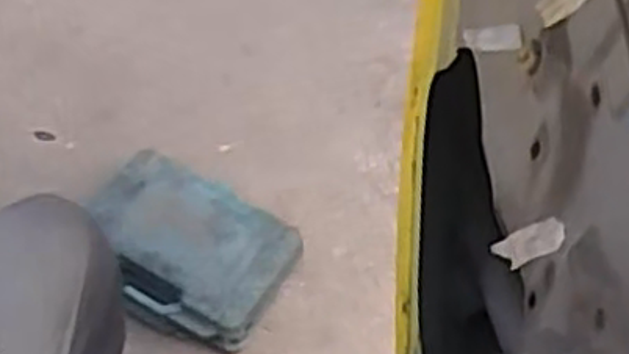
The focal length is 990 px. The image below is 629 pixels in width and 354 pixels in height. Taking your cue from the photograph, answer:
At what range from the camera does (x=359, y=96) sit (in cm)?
139.2

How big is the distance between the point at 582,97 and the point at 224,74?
0.88 m

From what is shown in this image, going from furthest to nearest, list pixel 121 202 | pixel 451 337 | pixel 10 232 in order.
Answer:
1. pixel 121 202
2. pixel 451 337
3. pixel 10 232

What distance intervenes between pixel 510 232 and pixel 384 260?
65.9 cm

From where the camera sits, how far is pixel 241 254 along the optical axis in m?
1.14

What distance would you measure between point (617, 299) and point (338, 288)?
753 mm

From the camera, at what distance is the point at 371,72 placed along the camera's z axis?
55.91 inches

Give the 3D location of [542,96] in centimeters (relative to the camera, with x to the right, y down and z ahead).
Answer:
(12.3, -4.3, 56.5)

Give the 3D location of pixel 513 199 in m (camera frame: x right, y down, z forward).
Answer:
(0.112, 0.014, 0.579)

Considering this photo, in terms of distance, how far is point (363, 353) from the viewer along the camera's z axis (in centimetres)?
117.3

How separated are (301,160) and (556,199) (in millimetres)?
780

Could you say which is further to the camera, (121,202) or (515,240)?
(121,202)

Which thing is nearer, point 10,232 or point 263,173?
point 10,232

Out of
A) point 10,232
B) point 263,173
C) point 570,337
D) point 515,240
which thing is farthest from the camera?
point 263,173

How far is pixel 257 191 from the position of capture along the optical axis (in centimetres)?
126.6

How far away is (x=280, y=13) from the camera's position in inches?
56.69

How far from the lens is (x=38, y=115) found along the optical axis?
1278 mm

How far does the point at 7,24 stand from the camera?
1343 mm

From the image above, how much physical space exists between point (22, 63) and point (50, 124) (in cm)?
10.8

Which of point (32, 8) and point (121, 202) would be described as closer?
point (121, 202)

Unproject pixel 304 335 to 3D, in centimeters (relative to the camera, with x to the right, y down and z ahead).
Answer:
(-1.2, 19.0, 117.9)

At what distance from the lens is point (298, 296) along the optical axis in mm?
1200

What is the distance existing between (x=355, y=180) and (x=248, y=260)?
0.748ft
